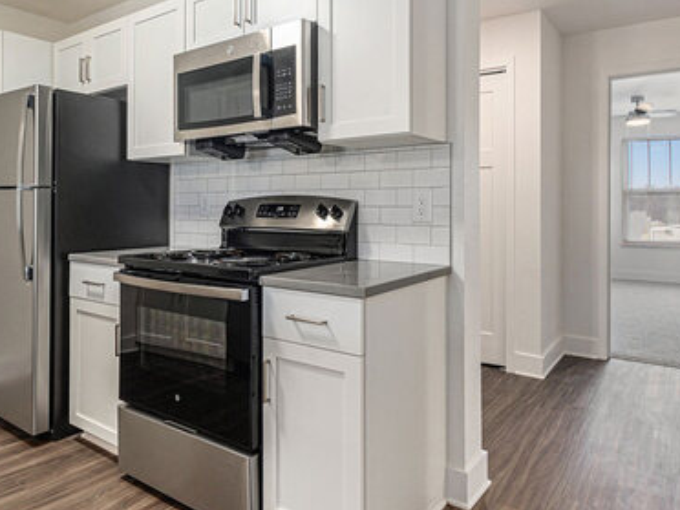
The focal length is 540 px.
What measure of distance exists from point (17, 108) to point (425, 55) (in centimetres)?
207

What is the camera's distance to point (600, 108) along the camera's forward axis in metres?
4.27

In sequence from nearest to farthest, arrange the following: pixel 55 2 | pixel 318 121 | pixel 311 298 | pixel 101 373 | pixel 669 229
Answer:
pixel 311 298, pixel 318 121, pixel 101 373, pixel 55 2, pixel 669 229

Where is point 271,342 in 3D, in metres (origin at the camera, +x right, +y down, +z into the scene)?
(-0.24, 0.30, 1.90)

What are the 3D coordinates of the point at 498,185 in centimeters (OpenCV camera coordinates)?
(115, -52, 404)

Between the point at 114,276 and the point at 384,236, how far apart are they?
1.21 m

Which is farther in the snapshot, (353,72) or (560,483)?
(560,483)

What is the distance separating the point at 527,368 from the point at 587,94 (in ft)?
7.17

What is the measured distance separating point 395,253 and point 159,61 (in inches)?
62.2

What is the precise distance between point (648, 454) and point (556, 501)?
0.74 m

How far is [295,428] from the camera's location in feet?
6.13

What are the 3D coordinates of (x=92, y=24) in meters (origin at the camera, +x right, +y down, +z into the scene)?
(-1.85, -1.72, 3.80)

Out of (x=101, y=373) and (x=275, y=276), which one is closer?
(x=275, y=276)

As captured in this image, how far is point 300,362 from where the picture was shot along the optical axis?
1846 millimetres

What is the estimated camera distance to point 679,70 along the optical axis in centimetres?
399

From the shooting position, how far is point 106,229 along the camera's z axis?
2.94 meters

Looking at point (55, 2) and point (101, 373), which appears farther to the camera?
point (55, 2)

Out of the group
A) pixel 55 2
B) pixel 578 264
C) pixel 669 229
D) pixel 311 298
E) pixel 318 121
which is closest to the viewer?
pixel 311 298

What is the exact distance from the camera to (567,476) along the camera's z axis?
2567mm

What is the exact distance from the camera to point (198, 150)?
2613 millimetres

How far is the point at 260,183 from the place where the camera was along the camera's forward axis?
281cm

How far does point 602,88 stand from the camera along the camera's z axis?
4258 millimetres

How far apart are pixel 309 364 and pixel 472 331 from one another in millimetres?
817
